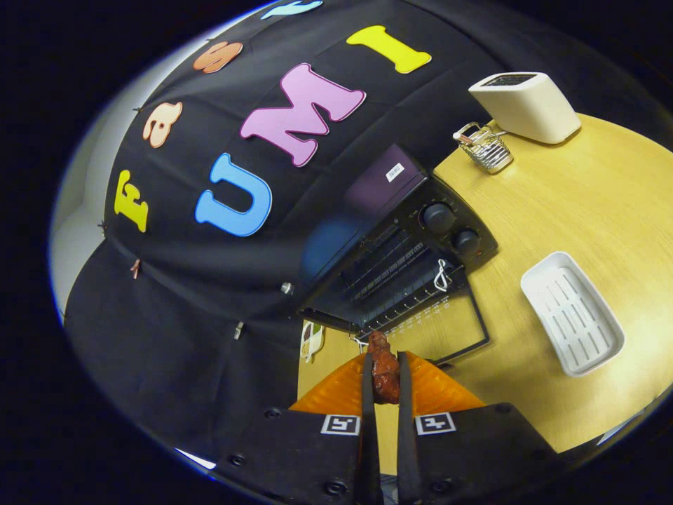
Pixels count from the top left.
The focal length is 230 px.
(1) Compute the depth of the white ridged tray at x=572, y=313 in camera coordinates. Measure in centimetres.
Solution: About 13.9 cm from the camera.
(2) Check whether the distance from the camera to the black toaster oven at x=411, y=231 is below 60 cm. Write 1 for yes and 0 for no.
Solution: 1
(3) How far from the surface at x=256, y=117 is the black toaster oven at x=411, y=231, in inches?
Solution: About 27.4 in apart.
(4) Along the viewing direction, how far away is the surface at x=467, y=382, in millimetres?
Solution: It's 224 mm away.
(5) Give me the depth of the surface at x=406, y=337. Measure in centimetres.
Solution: The depth is 37.3 cm.
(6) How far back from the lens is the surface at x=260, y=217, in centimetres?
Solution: Estimated at 83.0 cm.
